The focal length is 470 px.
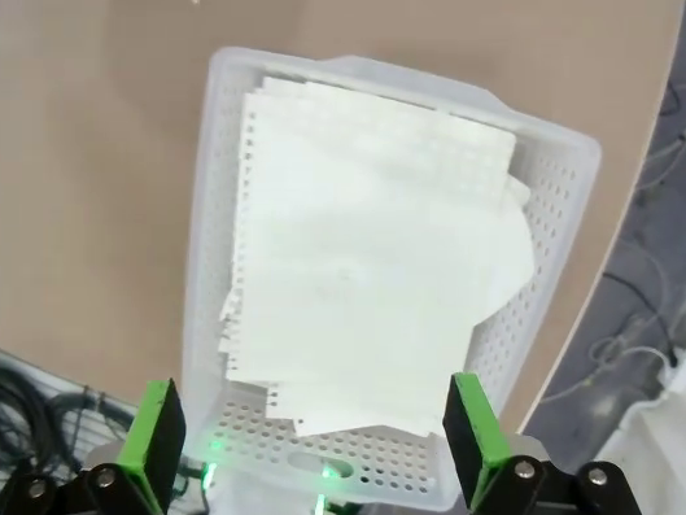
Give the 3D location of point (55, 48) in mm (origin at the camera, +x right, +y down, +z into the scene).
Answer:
(-225, -165, 296)

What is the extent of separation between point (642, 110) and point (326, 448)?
357 millimetres

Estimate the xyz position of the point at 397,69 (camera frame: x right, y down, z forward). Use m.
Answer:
(0.027, -0.095, 0.224)

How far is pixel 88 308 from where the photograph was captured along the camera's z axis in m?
0.37

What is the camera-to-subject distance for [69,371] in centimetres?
40.3

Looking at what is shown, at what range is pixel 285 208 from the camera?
316 mm

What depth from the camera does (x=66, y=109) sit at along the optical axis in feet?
1.03

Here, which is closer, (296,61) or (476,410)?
(476,410)

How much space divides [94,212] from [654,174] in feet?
4.34

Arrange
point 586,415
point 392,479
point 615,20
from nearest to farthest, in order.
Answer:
1. point 615,20
2. point 392,479
3. point 586,415

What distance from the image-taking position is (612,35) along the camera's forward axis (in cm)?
26.3

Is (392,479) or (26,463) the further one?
(26,463)

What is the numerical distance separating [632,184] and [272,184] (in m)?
0.26

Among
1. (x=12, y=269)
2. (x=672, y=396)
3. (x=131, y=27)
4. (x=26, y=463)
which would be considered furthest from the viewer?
(x=672, y=396)

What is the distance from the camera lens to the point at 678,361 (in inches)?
46.93

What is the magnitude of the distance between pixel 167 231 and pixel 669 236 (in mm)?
1359

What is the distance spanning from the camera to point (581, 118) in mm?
287

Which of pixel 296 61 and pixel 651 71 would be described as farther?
pixel 651 71

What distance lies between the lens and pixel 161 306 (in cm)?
36.6

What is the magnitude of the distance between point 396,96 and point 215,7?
0.454 feet

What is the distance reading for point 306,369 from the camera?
0.36 metres

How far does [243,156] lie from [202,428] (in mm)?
210

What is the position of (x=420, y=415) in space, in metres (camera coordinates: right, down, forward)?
(0.063, 0.129, 0.367)
